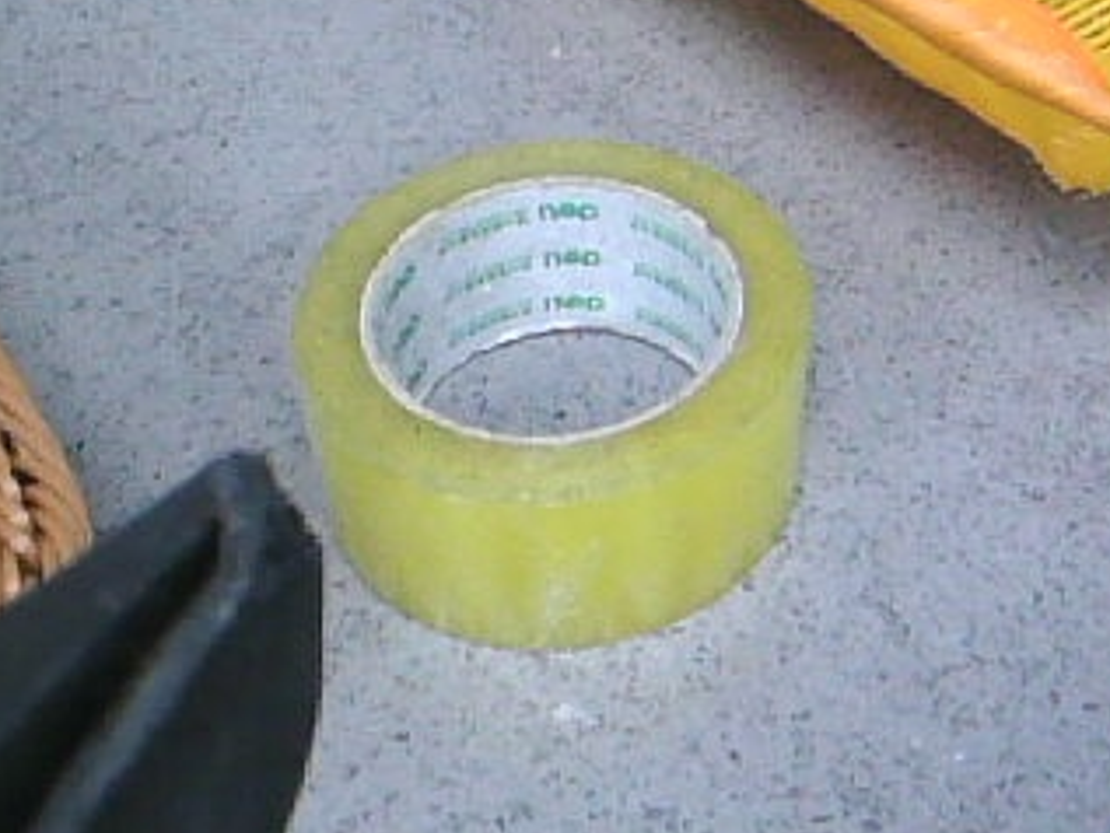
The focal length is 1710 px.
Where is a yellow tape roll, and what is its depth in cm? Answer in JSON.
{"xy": [586, 537], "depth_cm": 33.8}
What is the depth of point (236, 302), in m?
0.437
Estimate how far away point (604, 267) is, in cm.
41.6
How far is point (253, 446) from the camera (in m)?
0.400
